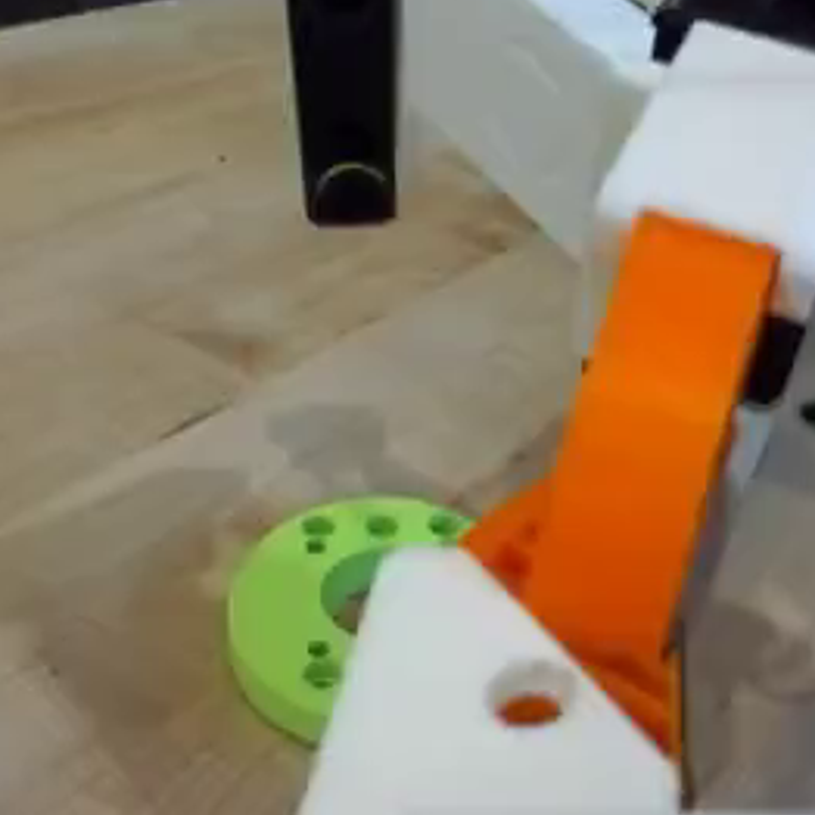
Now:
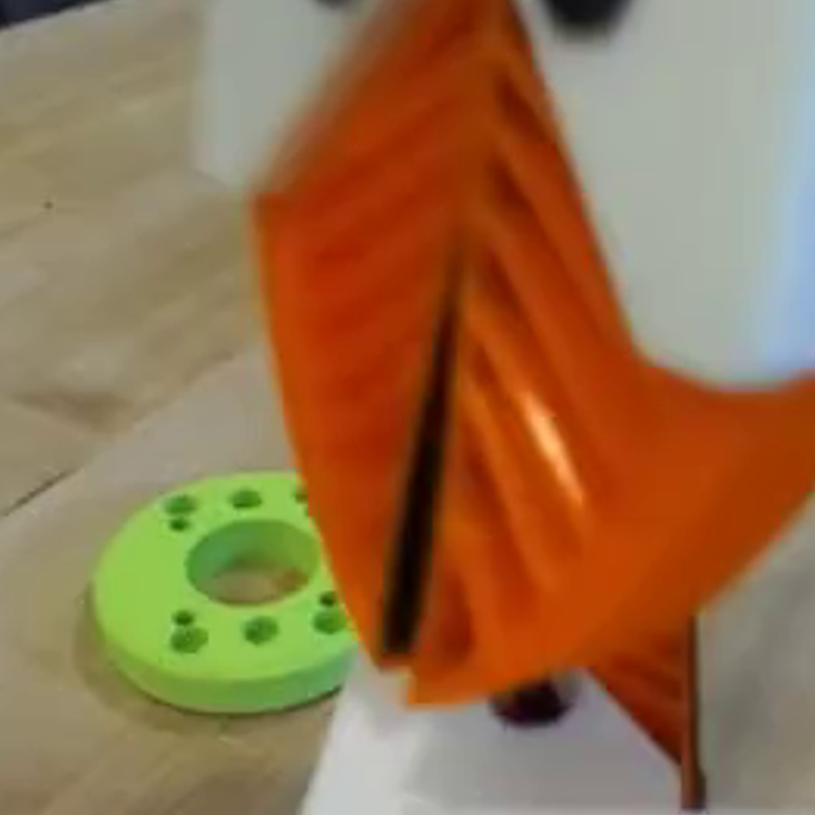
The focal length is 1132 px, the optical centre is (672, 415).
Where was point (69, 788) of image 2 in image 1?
[196, 700]
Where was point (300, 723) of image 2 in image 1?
hidden
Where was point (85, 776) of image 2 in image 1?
[211, 691]
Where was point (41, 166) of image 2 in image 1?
[219, 122]
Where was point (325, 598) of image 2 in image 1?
hidden
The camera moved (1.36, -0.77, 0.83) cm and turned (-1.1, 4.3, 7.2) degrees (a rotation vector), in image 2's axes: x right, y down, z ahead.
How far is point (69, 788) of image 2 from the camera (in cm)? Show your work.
Same point in image 1: (196, 700)
Lens distortion: small
Corrected for the turn = (196, 700) rotated by (1.1, -4.3, -7.2) degrees = (136, 751)
Disparity in x = 136 - 69 = 67 px
Pixels from centre = 136 - 672 = -536 px
Depth = (focal length * move right - pixels from centre * move ahead) / disparity = (1132 * 1.36 - (-536) * 0.83) / 67 = (1539.52 - (-444.88)) / 67 = 1984.4 / 67 = 29.6 cm
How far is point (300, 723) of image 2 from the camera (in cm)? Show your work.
Same point in image 1: hidden, so can't triangulate
Depth by eye ~ 32.9 cm
